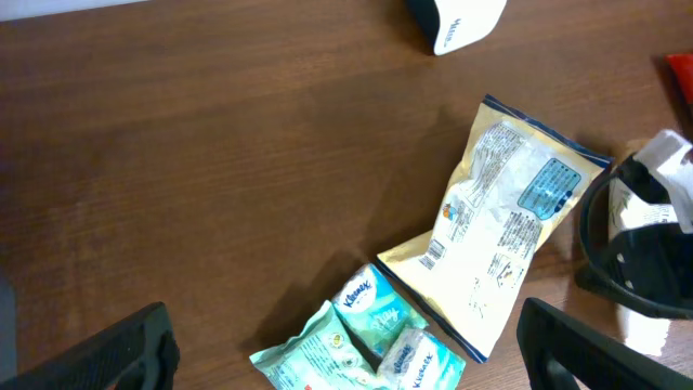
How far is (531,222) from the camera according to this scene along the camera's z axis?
0.328 metres

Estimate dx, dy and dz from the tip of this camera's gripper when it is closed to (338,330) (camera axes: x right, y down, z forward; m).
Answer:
(-0.007, 0.081, 0.203)

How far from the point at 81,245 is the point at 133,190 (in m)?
0.067

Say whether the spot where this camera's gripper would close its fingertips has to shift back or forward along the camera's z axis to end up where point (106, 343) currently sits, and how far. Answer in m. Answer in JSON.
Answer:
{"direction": "back", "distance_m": 0.025}

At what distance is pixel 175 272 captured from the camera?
328 millimetres

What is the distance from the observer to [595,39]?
17.61 inches

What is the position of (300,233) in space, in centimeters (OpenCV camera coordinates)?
(-4.7, 3.7, 34.8)

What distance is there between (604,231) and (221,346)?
406 mm

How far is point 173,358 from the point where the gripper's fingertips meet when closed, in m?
0.049

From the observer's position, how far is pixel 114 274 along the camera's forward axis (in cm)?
32.2

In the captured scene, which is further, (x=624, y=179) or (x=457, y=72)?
(x=457, y=72)

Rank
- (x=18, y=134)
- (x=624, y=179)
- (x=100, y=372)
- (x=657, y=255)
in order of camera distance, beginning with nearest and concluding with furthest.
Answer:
1. (x=100, y=372)
2. (x=657, y=255)
3. (x=624, y=179)
4. (x=18, y=134)

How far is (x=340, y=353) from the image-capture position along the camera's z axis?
0.293m

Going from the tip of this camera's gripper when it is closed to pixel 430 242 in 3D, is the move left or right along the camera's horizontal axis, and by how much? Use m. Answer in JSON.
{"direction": "right", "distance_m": 0.073}

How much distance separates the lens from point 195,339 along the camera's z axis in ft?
1.031

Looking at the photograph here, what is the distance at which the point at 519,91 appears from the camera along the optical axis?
415 millimetres

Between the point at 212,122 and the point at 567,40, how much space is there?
0.445 meters

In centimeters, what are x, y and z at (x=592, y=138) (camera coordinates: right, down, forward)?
(28.6, -6.8, 40.7)

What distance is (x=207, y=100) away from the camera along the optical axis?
0.377m

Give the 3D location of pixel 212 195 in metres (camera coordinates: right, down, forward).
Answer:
(-0.135, -0.001, 0.350)

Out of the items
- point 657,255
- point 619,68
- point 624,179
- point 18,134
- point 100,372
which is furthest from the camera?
point 619,68

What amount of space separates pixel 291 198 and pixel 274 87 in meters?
0.129

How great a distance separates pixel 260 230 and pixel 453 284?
0.187 meters

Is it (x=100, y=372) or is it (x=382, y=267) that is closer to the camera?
(x=100, y=372)

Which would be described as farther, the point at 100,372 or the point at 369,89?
the point at 369,89

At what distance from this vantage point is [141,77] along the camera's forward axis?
14.86 inches

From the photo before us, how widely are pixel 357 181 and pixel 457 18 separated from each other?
202 mm
